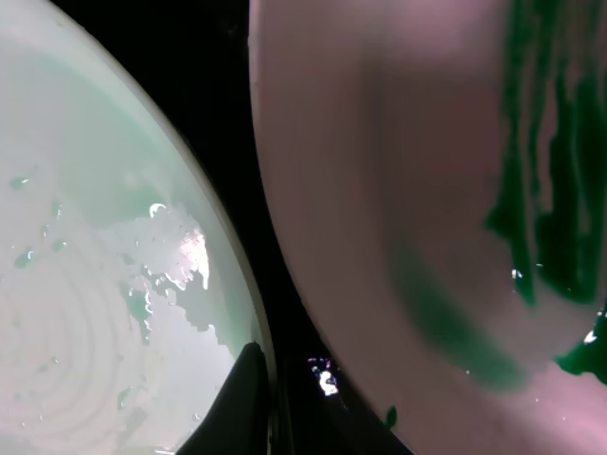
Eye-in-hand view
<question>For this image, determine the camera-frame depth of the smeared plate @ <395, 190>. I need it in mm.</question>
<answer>81 millimeters</answer>
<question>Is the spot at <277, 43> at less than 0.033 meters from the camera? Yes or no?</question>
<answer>no</answer>
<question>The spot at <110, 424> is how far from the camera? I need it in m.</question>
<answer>0.120 meters</answer>
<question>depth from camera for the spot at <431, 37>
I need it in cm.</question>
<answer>7.3 centimeters</answer>
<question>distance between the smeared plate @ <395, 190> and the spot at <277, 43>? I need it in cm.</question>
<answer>3.5 centimeters</answer>
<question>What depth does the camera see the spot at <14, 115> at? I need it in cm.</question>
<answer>9.5 centimeters</answer>
